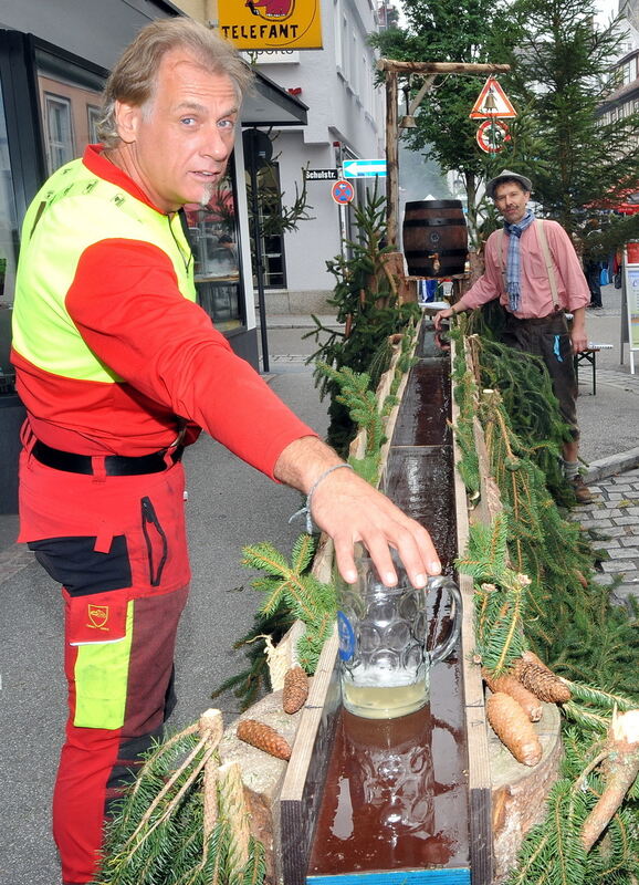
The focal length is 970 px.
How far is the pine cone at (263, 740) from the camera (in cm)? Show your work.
Endpoints: (237, 725), (291, 752)
True size: about 11.5 cm
Apparent size = sqrt((291 - 237)^2 + (752 - 725)^2) = 60 px
Distance = focal length * true size / apparent size = 970 * 11.5 / 60 = 185.9 cm
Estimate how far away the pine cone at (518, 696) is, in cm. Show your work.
Endpoints: (482, 670), (542, 713)
True size: about 14.7 cm
Apparent size = sqrt((542 - 482)^2 + (713 - 670)^2) = 74 px
Distance = focal length * true size / apparent size = 970 * 14.7 / 74 = 192.7 cm
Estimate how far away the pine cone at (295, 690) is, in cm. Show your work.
Endpoints: (297, 665), (293, 714)
True size: about 10.3 cm
Apparent size = sqrt((297 - 293)^2 + (714 - 665)^2) = 49 px
Distance = focal length * true size / apparent size = 970 * 10.3 / 49 = 203.9 cm
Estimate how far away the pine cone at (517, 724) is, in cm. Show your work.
Endpoints: (490, 693), (538, 763)
True size: about 15.6 cm
Apparent size = sqrt((538 - 490)^2 + (763 - 693)^2) = 85 px
Distance = focal length * true size / apparent size = 970 * 15.6 / 85 = 178.0 cm
